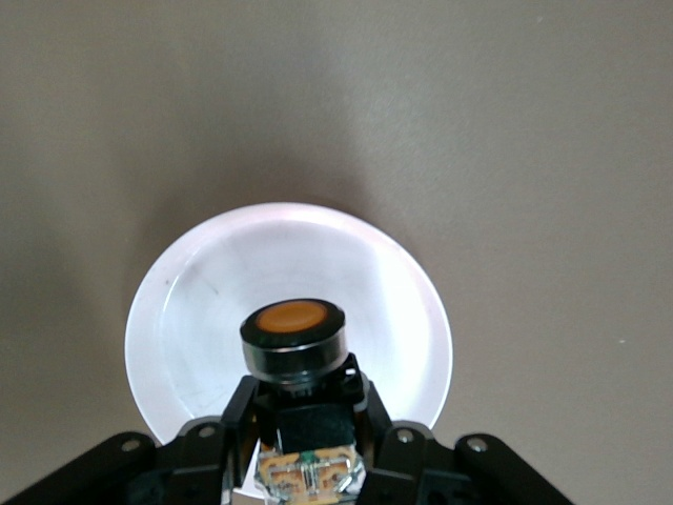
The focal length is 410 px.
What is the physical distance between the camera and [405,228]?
232mm

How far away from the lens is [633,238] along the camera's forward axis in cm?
23.4

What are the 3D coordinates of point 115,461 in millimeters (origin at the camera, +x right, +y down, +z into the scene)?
(-57, 53, 103)

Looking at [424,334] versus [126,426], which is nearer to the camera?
[424,334]

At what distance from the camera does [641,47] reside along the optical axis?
0.211 meters

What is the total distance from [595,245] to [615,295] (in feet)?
0.114

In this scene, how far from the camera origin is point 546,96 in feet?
0.709

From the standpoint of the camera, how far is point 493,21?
20.8 cm

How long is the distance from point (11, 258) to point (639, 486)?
16.70 inches

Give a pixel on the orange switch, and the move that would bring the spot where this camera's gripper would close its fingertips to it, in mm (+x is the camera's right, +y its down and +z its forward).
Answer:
(292,339), offset (-3, -33, -38)

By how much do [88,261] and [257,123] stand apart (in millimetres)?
126

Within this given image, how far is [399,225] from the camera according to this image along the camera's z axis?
23.1 centimetres

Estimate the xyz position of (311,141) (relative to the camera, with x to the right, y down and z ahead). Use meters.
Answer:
(-0.015, -0.061, 0.220)

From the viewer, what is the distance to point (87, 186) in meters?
0.224

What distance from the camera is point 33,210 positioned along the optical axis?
226 millimetres

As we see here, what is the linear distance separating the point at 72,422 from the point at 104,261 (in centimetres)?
11.1

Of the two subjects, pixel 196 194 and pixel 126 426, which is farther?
pixel 126 426
